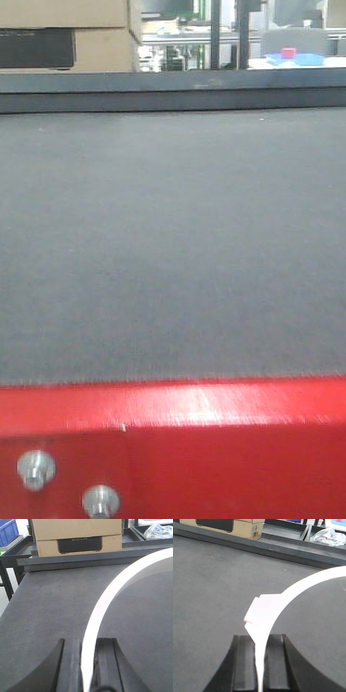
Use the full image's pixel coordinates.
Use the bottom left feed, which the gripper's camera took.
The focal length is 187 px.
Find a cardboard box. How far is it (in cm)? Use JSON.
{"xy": [77, 530], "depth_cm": 99.8}
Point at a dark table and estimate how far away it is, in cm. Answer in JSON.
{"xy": [43, 614], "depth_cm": 71.7}
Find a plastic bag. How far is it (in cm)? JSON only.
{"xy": [159, 531], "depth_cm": 176.1}
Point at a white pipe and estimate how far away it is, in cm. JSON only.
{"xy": [118, 583], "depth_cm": 11.9}
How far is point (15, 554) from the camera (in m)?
1.63
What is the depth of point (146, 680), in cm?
44.0
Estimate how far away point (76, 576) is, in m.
0.99
